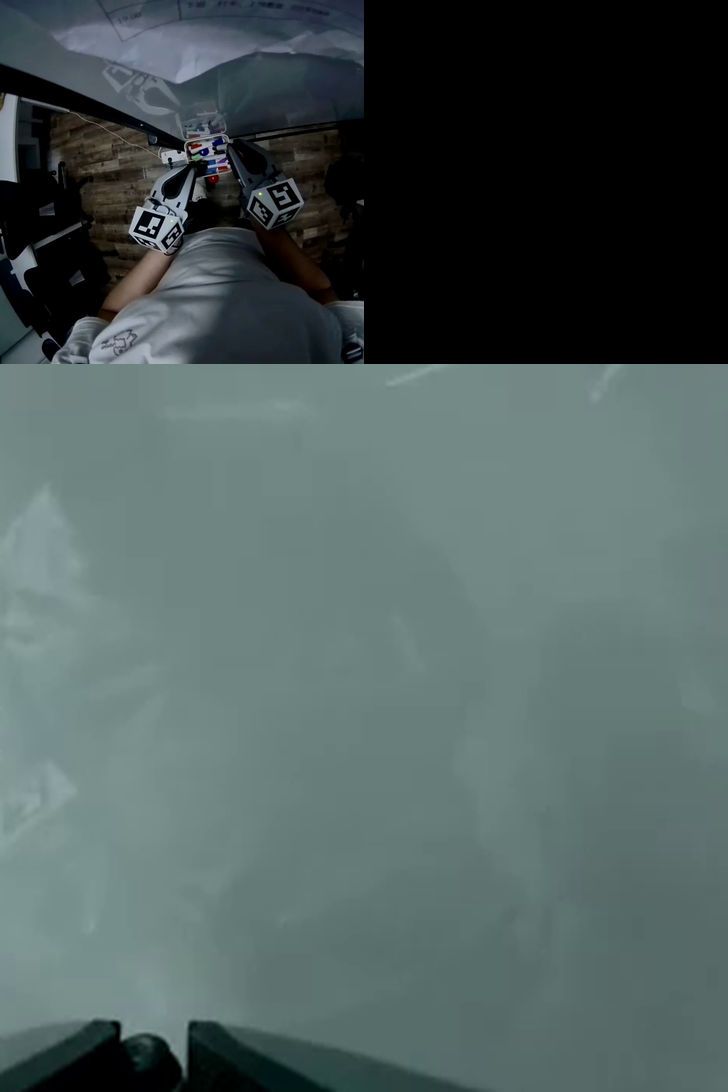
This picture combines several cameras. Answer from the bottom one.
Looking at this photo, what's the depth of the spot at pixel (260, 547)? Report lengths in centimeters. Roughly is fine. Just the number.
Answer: 11
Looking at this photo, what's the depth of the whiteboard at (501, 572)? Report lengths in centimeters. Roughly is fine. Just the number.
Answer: 11
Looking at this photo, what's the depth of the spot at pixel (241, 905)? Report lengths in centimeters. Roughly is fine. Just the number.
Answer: 12
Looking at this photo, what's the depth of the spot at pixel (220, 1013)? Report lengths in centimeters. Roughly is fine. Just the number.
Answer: 12
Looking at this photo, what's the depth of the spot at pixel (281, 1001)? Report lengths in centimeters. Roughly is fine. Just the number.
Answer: 12
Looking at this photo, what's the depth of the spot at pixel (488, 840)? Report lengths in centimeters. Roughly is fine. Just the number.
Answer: 11
